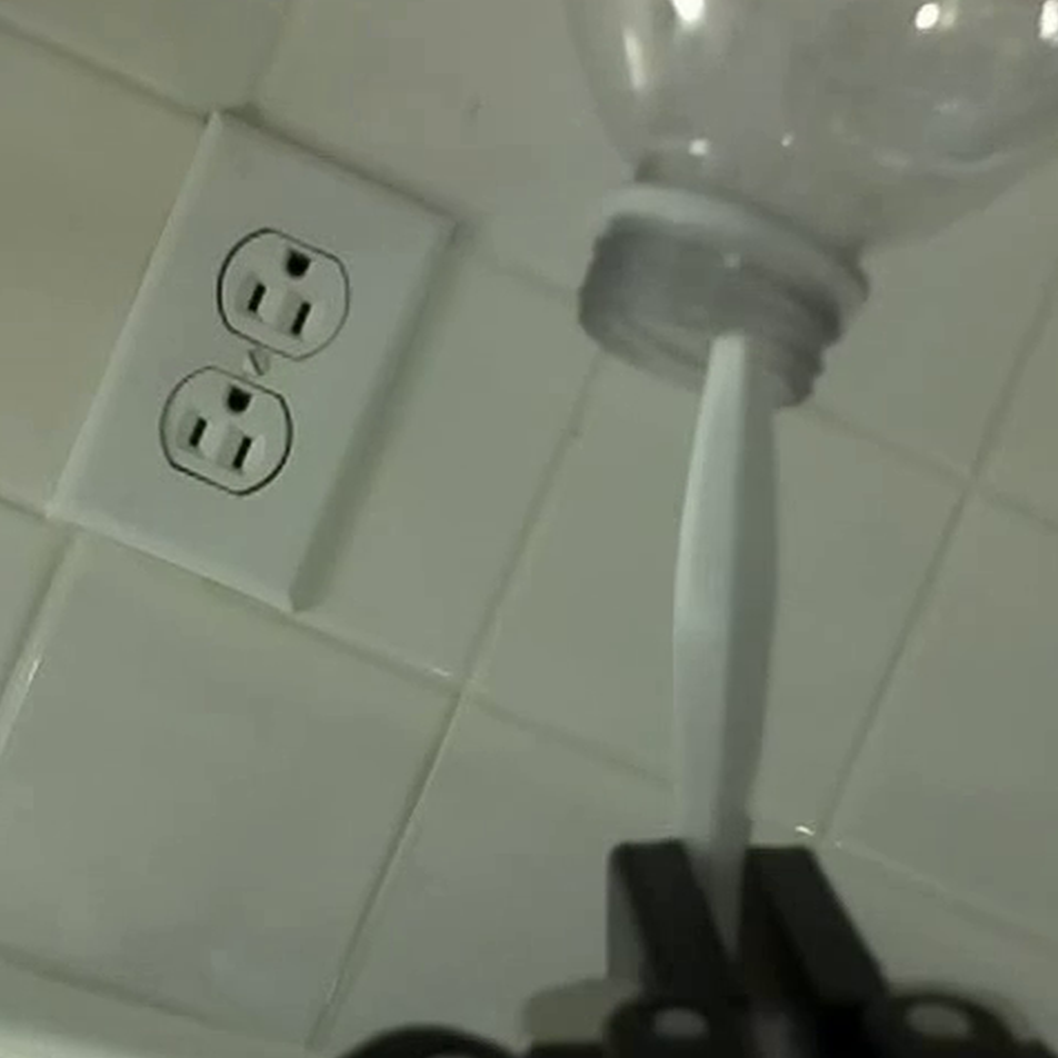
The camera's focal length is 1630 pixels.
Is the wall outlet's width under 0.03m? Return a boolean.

false

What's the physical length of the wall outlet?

~0.112m

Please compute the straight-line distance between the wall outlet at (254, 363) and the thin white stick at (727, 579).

~0.279m

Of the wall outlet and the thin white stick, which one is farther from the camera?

the wall outlet

